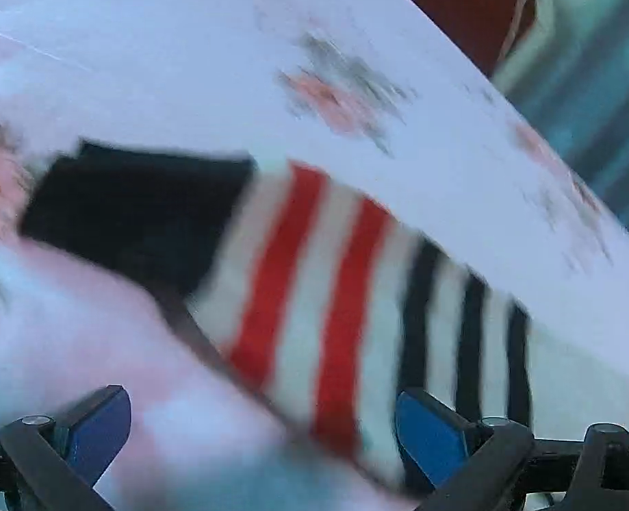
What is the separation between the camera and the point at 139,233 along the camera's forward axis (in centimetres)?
15.5

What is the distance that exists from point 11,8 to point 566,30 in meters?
1.509

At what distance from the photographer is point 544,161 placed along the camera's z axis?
1.319ft

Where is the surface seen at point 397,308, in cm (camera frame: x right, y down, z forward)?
(3.1, 2.0, 19.1)

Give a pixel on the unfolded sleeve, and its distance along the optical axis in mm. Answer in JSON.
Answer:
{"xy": [332, 292], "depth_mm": 179}

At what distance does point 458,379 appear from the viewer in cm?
18.5

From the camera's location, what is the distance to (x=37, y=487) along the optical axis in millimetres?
67

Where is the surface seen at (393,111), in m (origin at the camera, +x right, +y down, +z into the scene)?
(0.049, -0.088, 0.306)

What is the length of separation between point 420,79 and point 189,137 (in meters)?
0.229

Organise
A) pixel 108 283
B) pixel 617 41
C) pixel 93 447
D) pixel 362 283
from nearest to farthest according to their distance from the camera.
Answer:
1. pixel 93 447
2. pixel 108 283
3. pixel 362 283
4. pixel 617 41

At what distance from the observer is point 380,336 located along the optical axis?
0.584 ft

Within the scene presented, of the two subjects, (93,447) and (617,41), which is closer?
(93,447)

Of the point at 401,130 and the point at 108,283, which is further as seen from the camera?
the point at 401,130

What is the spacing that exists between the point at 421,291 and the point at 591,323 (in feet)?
0.486

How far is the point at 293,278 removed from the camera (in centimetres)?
17.4

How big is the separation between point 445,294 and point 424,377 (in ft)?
0.160

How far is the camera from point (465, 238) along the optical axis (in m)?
0.254

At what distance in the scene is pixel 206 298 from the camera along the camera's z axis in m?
0.154
